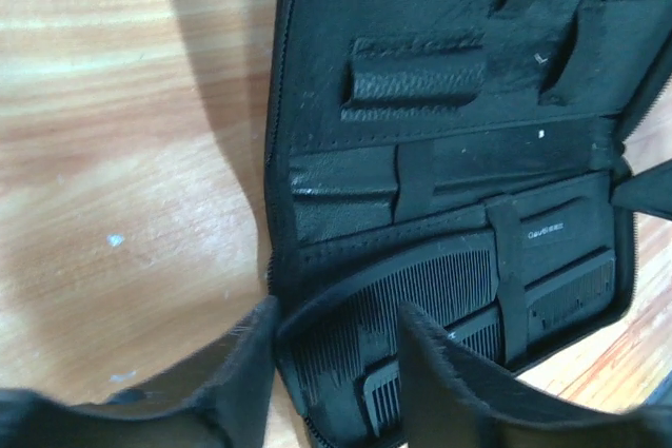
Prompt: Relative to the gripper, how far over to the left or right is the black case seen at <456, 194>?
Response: Right 0.049 metres

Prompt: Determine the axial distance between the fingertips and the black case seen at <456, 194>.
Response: Roughly 0.060 metres

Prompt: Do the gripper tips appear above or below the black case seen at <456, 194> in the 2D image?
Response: Below

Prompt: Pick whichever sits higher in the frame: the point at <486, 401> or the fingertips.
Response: The fingertips

